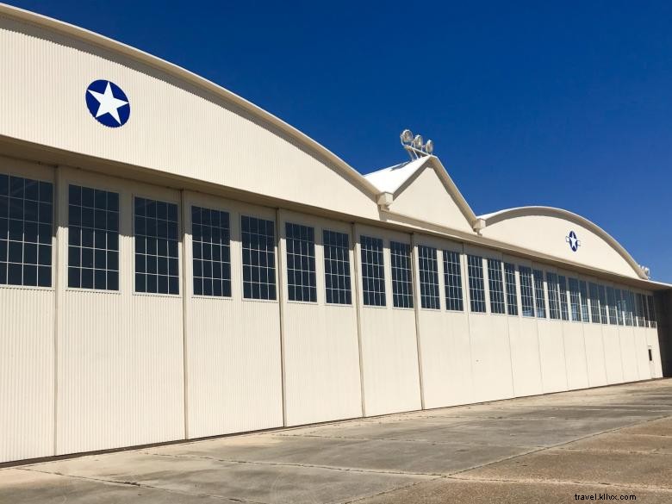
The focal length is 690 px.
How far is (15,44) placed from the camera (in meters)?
16.4

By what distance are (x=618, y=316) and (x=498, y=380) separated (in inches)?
724

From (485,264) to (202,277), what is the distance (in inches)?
683

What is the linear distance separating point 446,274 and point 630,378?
24.0 meters

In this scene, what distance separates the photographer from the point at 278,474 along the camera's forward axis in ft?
41.4

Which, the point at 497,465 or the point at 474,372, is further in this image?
the point at 474,372

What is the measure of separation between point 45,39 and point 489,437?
14643 millimetres

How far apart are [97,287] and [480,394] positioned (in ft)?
64.2

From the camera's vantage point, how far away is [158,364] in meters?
18.9

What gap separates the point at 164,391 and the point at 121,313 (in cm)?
250

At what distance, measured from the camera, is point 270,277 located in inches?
886

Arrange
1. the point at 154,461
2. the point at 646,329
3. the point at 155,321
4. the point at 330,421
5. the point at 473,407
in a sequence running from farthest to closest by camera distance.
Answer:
the point at 646,329 > the point at 473,407 > the point at 330,421 > the point at 155,321 > the point at 154,461

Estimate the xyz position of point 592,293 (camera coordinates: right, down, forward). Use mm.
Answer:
(16408, 2647, 44406)

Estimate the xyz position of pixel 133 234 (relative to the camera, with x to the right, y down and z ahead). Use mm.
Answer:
(-5493, -467, 18781)

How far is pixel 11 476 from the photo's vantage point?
1392cm

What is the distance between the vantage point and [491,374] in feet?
107

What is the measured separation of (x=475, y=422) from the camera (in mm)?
21219

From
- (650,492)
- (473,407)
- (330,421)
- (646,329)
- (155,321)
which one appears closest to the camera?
(650,492)

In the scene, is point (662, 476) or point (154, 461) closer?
point (662, 476)

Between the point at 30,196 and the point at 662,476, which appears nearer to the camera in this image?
the point at 662,476

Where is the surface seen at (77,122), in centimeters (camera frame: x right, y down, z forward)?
(-651, -325, 1744)

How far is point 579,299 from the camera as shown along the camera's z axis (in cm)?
4247

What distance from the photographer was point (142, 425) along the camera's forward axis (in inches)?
719
